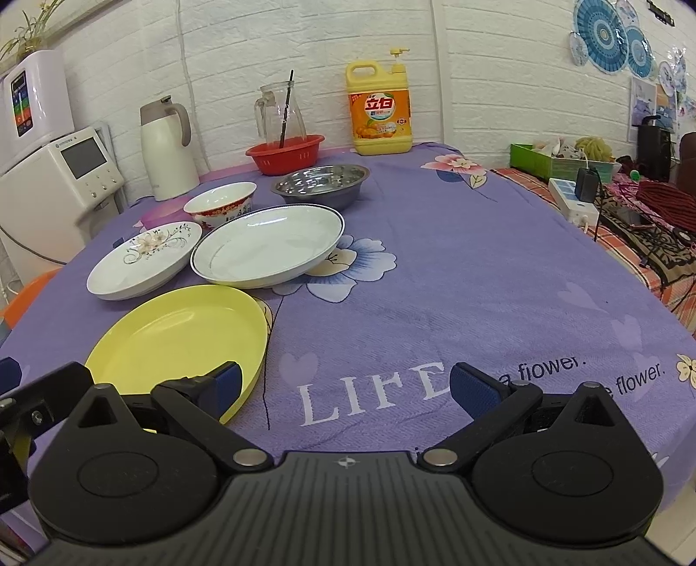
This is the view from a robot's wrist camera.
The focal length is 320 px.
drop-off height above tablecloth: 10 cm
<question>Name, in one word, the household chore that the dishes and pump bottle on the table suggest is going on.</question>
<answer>Dishwashing</answer>
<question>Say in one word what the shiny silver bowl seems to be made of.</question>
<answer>Metal</answer>
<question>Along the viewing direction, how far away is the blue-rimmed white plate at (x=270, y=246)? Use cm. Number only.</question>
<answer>37.2</answer>
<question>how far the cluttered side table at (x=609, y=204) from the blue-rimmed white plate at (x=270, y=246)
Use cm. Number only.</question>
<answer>77.8</answer>
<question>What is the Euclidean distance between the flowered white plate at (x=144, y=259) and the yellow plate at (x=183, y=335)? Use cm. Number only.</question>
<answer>21.8</answer>
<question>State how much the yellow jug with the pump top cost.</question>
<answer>Can't tell from the photo</answer>
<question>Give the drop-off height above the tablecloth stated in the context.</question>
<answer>10 cm</answer>
